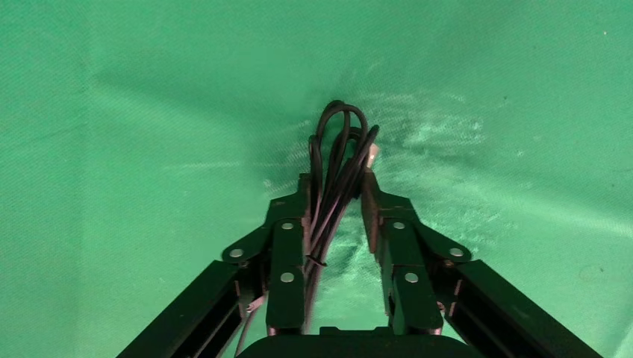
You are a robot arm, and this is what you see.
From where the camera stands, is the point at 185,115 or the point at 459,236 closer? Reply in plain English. The point at 185,115 is in front.
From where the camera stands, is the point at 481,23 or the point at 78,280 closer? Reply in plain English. The point at 481,23 is in front.
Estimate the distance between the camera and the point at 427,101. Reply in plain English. I'd estimate 16.1 cm.
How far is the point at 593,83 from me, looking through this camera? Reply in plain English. I'd say 16.2 cm.
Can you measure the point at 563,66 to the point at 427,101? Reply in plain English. Best guess: 7.0 cm.
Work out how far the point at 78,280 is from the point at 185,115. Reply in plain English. Looks like 11.4 cm.
